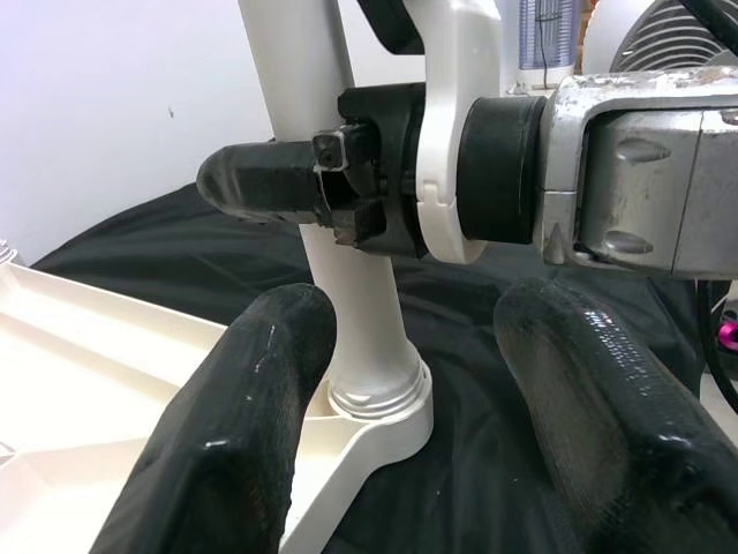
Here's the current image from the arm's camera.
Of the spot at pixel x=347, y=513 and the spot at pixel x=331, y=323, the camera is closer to the spot at pixel x=331, y=323.
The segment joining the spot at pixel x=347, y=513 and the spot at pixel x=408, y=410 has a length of 65mm.
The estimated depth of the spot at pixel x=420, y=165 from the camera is 132mm.
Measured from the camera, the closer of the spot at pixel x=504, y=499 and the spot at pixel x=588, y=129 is the spot at pixel x=588, y=129.
